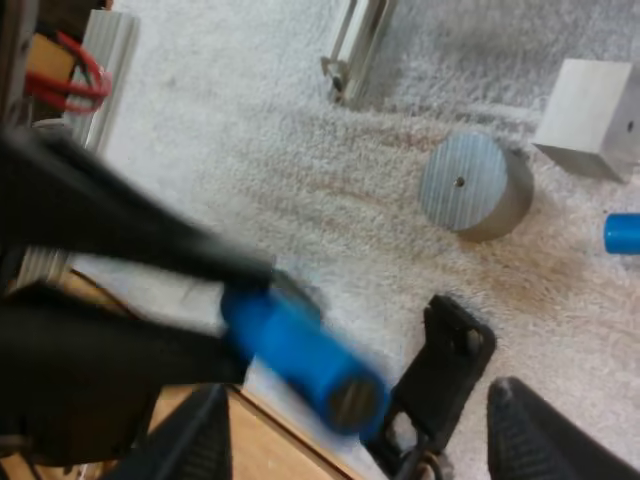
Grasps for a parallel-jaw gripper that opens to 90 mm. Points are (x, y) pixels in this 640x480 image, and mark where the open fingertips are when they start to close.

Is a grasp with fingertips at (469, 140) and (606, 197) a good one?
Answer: No

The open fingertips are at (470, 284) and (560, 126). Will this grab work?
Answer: No

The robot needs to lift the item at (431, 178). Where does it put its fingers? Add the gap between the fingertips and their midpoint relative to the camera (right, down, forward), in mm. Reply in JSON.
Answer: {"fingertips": [[452, 253], [513, 124]], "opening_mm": 72, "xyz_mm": [80, -31, 316]}

